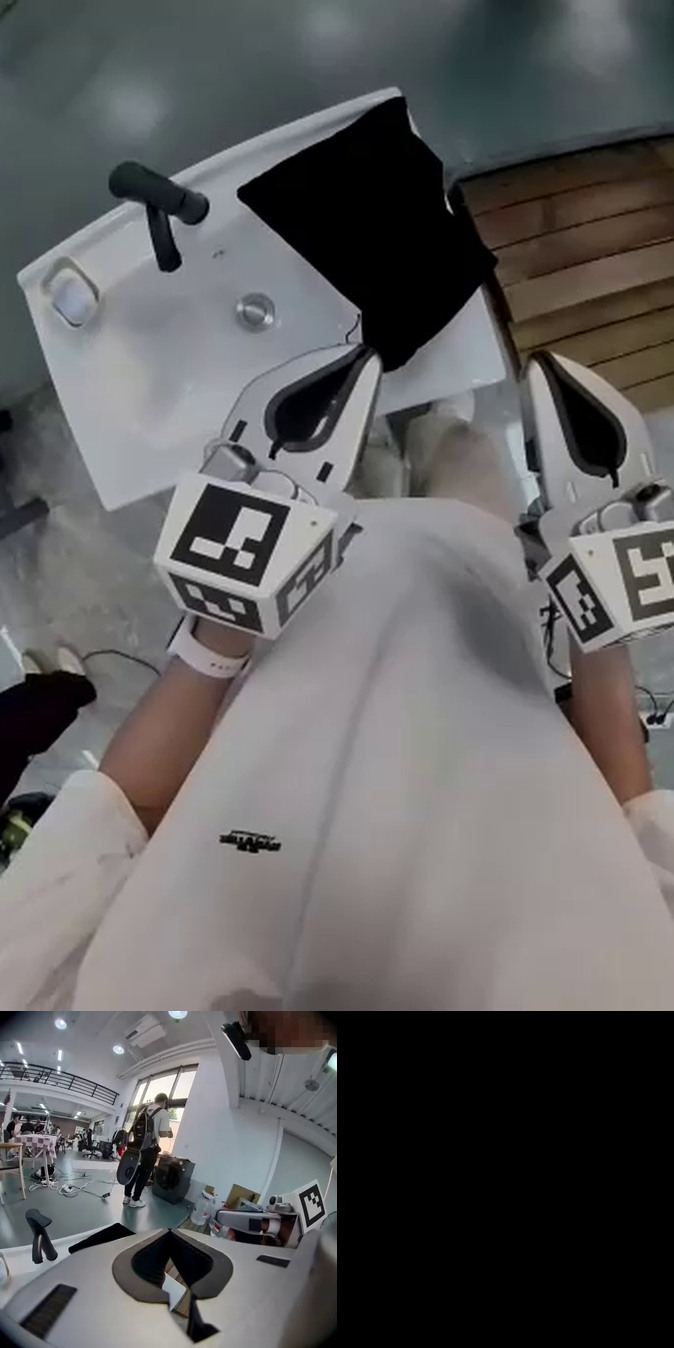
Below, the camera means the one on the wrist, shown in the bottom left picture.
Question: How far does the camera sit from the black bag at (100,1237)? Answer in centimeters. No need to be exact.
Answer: 31 cm from the camera.

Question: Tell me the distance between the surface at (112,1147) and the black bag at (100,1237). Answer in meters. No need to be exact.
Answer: 5.07 m or so.

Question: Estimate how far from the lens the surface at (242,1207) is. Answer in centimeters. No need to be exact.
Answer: 134 cm, roughly.

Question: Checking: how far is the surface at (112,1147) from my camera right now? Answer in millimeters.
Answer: The surface at (112,1147) sits about 4379 mm away.

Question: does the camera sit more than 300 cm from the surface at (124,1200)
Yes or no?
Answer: no

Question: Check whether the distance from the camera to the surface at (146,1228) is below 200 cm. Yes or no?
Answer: yes

